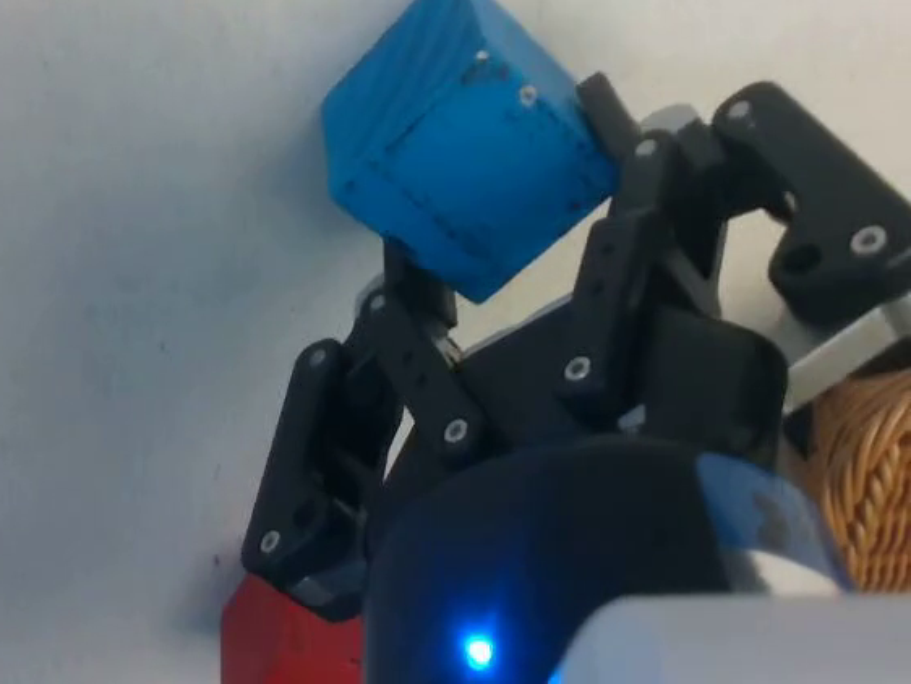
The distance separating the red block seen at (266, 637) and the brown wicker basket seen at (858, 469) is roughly 188 mm.
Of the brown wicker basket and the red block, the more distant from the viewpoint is the red block.
